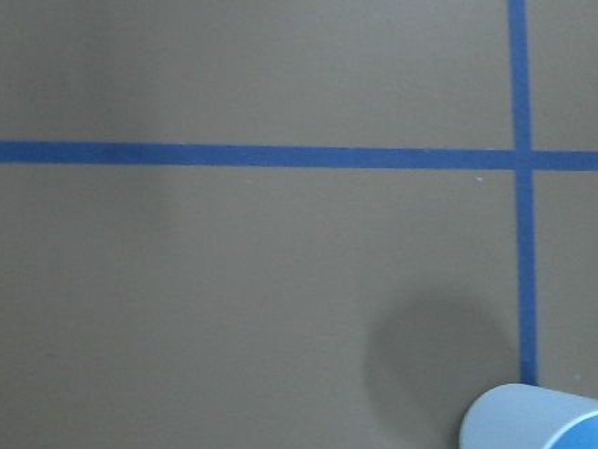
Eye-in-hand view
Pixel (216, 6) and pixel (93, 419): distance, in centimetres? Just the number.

22.3

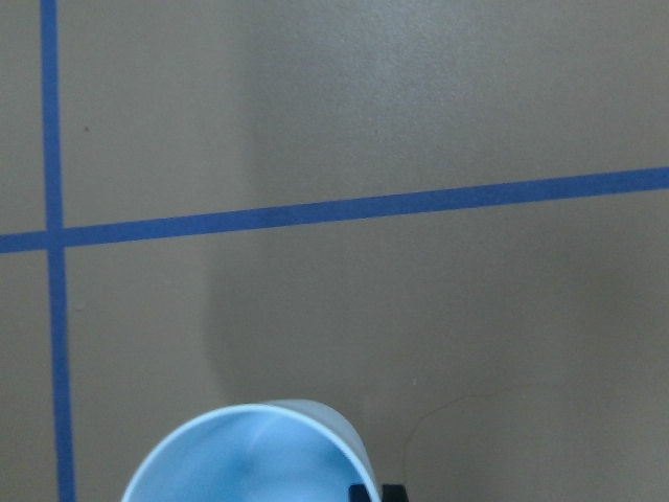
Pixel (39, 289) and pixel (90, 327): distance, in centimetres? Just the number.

3.4

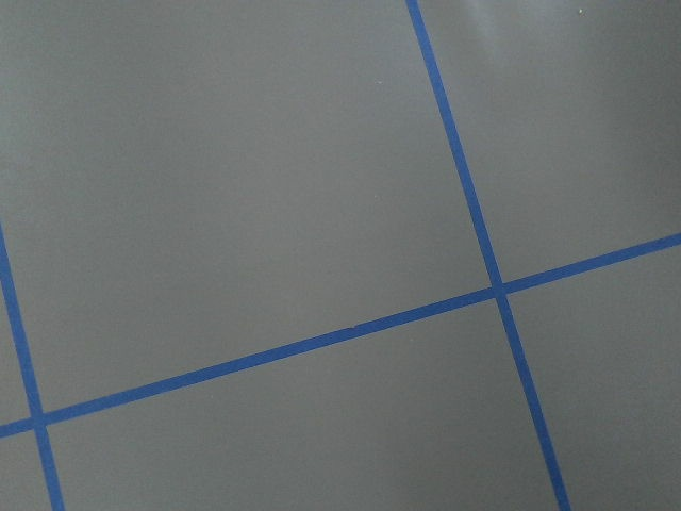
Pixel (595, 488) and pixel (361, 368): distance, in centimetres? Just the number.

22.9

